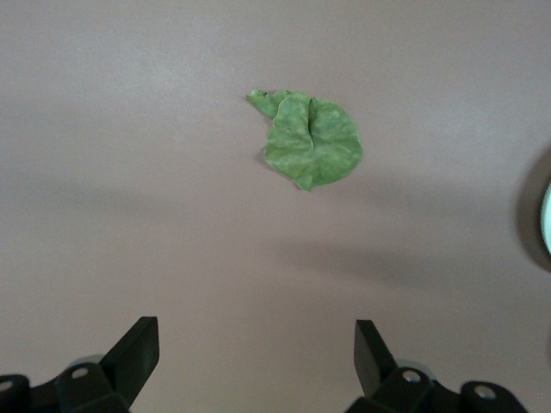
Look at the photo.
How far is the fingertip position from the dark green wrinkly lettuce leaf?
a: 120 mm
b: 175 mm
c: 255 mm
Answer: c: 255 mm
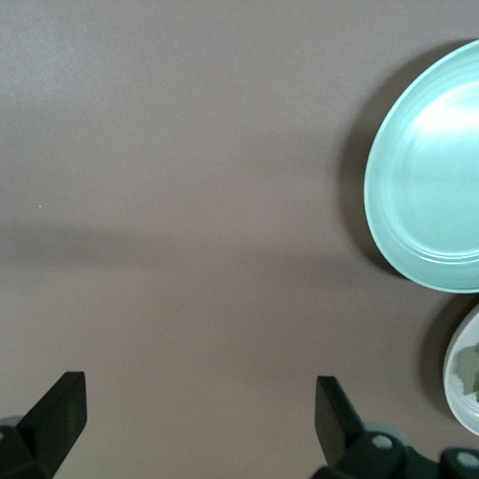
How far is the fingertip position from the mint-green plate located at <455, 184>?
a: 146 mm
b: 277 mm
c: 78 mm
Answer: b: 277 mm
